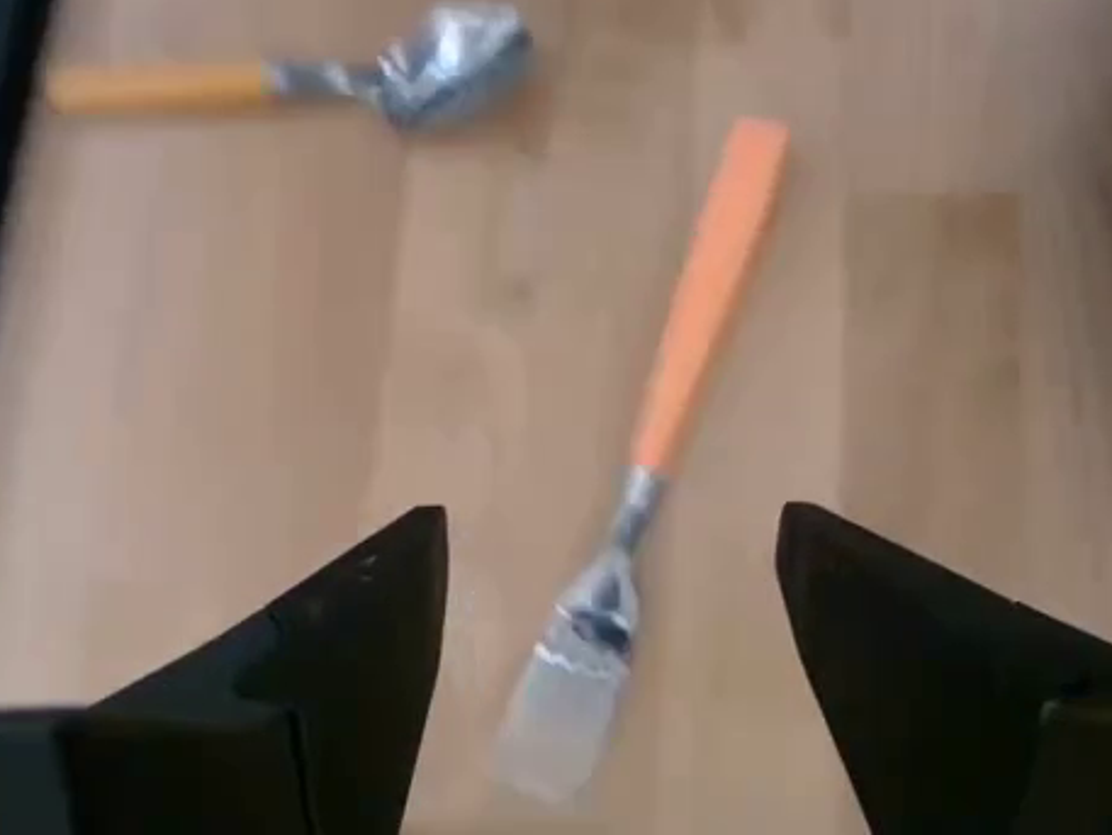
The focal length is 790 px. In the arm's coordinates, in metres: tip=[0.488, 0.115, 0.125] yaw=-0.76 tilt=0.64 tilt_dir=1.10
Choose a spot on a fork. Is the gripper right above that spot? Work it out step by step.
Fork: pixel (655, 434)
Where the gripper would land: (687, 581)
Offset right in the picture ≈ -0.007 m
Offset up in the picture ≈ 0.043 m
Picture right, in the arm's axes = (cos(yaw), sin(yaw)) = (cos(-0.76), sin(-0.76)) = (0.725, -0.689)
Picture up, in the arm's axes = (-sin(yaw), cos(yaw)) = (0.689, 0.725)
Move = offset right × picture right + offset up × picture up = -0.007 × (0.725, -0.689) + 0.043 × (0.689, 0.725) = (0.025, 0.036) m
Target = tip + move = (0.488, 0.115) + (0.025, 0.036) = (0.513, 0.151) m
Distance to move = √(0.025² + 0.036²) = 0.044 m
Lined up (within 0.02 m)? 0.044 ≥ 0.02, so no
